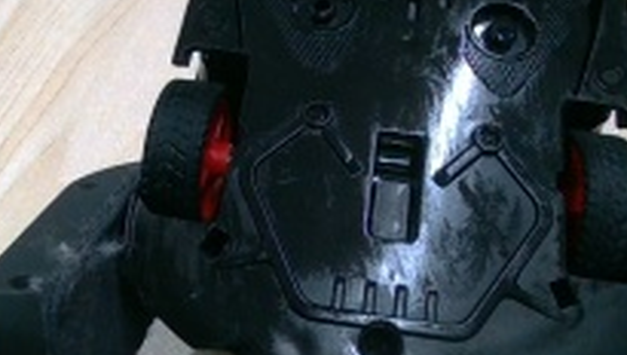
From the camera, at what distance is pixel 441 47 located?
8.3 cm

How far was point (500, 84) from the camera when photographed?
0.268 feet

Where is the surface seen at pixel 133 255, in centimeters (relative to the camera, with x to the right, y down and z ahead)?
(-2.2, 1.0, 8.2)

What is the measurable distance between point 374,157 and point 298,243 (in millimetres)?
14

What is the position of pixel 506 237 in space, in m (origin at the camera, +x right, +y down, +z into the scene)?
(0.022, 0.007, 0.076)

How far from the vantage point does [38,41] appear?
0.155 metres

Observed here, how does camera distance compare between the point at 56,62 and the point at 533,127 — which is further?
the point at 56,62

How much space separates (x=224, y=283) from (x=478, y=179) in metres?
0.032

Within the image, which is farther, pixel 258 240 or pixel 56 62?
pixel 56 62

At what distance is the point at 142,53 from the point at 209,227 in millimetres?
79

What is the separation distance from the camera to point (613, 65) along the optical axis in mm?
83

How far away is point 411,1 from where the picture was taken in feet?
0.280

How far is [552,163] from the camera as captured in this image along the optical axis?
0.259 ft

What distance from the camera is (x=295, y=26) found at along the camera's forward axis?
85 mm

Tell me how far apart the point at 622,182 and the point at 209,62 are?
0.054 metres

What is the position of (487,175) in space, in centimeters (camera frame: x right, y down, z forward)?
(2.0, 0.0, 7.8)

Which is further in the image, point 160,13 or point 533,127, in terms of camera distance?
point 160,13

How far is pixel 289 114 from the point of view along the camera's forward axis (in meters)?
0.082

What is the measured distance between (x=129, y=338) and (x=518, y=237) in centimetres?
5.0

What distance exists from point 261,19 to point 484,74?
1.16 inches

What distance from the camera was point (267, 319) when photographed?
0.074 meters
